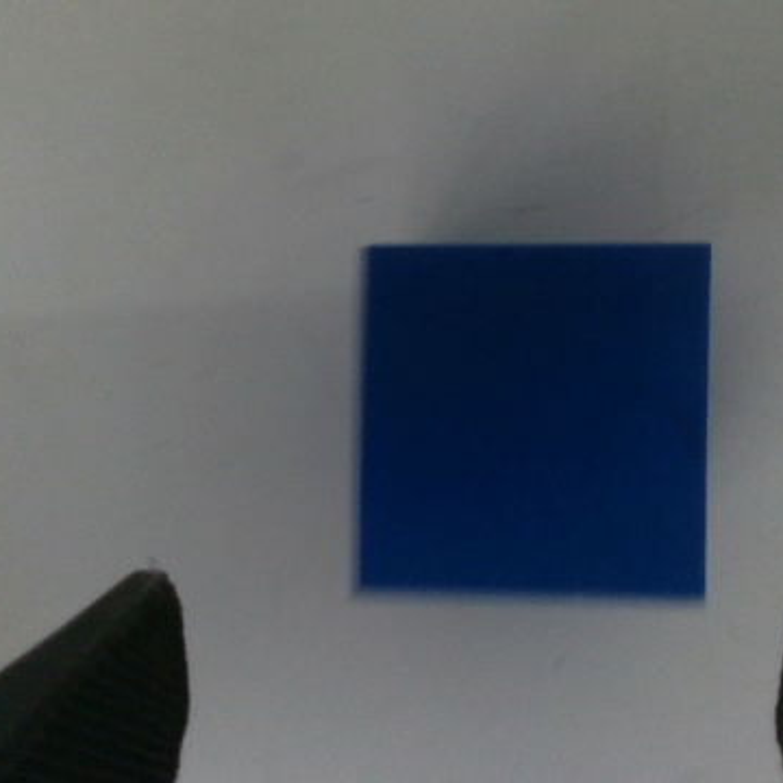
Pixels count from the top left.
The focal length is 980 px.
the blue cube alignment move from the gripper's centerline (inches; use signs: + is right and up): (0.4, 0.8)
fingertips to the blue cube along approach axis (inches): 1.5
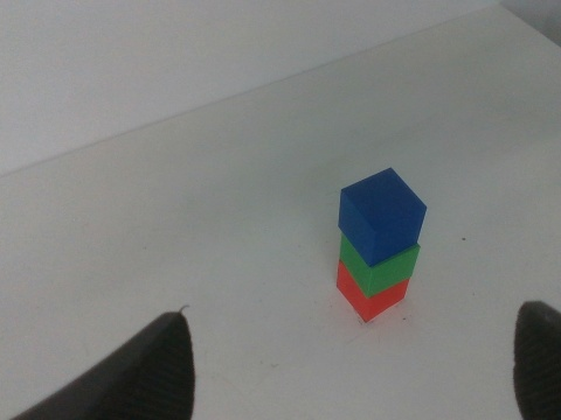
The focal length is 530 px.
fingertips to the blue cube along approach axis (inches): 11.1
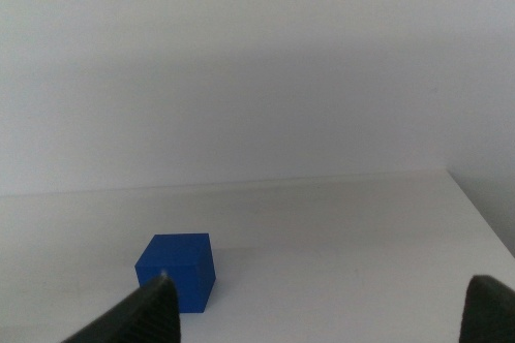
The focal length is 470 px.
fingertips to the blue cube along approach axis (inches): 10.0
